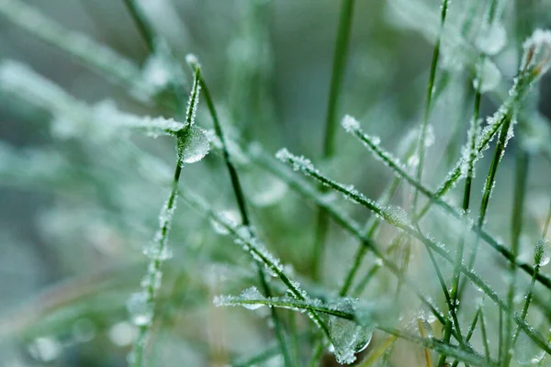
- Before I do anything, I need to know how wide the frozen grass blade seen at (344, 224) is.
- around 0.001 meters
